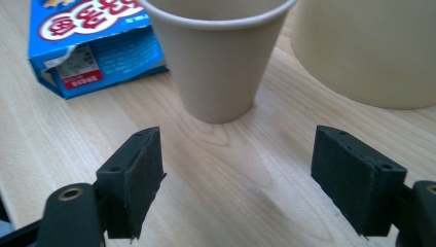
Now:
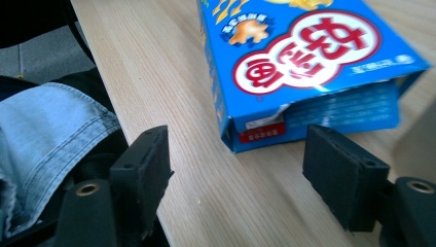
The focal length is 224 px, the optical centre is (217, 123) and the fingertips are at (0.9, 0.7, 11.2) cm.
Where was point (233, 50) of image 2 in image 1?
[45, 12]
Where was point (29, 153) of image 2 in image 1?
out of view
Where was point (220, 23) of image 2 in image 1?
out of view
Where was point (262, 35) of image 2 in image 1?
[71, 0]
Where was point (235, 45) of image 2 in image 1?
[48, 8]
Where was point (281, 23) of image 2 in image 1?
out of view
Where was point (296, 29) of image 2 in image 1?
out of view
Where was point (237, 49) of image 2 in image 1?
[48, 11]
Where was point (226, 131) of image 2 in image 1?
[43, 75]
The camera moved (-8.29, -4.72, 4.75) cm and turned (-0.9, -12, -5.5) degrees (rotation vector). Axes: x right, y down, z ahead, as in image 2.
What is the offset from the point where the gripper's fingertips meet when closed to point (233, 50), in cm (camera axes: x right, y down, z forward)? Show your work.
Same point in image 1: (45, 12)
Lens distortion: small
Corrected for the turn = (45, 12) rotated by (0.9, 12, 5.5) degrees = (119, 9)
Parallax in x = 119 - 233 = -114 px
Pixels from centre = 119 - 217 = -98 px
Depth = (focal length * move right - pixels from centre * move ahead) / parallax = (224 * (-8.29) - (-98) * 4.75) / (-114) = (-1856.96 - (-465.5)) / (-114) = -1391.46 / (-114) = 12.2 cm
Right of the camera = (x - centre x) * depth / focal length = (233 - 217) * 12.2 / 224 = 0.9 cm
Down from the camera = (y - centre y) * depth / focal length = (50 - 123) * 12.2 / 224 = -4.0 cm
Offset = (right, down, depth) - fingertips = (0.9, -4.0, 12.2) - (0.9, 0.7, 11.2) = (0.0, -4.7, 1.0) cm
Between the fingers? no
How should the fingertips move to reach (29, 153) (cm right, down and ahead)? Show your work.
Same point in image 1: out of view, so can't triangulate
Estimated depth ~ 18.6 cm
Right of the camera ~ -15.8 cm
Down from the camera ~ 2.6 cm
Offset = (right, down, depth) - fingertips = (-15.8, 2.6, 18.6) - (0.9, 0.7, 11.2) = (-16.7, 1.9, 7.4) cm
Between the fingers? no
